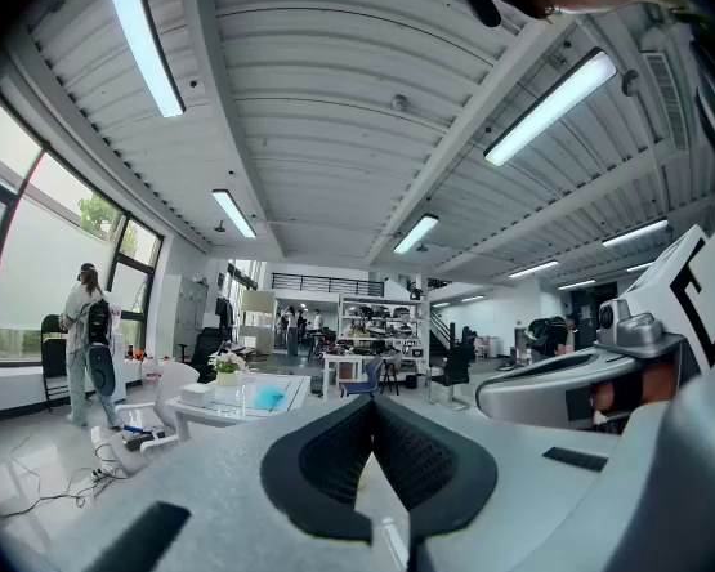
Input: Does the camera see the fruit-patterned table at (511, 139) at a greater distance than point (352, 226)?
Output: no fruit-patterned table visible
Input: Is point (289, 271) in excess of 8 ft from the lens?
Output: yes
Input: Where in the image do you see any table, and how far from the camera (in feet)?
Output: (236, 409), 2 ft
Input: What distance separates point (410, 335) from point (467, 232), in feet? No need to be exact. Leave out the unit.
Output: 8
